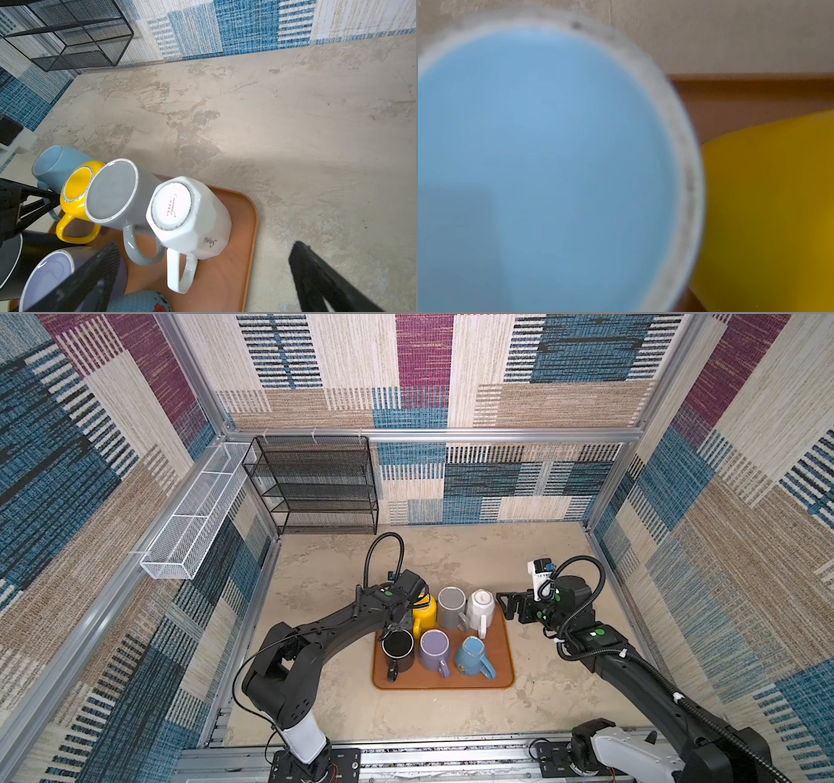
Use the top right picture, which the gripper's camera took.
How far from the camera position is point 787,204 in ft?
0.236

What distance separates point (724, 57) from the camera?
6.45 inches

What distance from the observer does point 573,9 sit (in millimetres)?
156

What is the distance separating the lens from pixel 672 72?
0.161 meters

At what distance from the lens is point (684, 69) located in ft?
0.530

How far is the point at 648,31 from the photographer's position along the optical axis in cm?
16.0

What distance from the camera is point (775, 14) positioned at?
0.549 ft

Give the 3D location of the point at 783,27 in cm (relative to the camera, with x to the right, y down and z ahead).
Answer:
(7.1, -5.6, 16.7)

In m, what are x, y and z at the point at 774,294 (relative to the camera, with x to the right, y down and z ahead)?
(0.028, 0.026, 0.068)

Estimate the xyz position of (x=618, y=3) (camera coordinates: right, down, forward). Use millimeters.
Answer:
(-6, -72, 159)

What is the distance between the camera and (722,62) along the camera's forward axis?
6.45 inches

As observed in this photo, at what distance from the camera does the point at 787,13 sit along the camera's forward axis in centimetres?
16.8
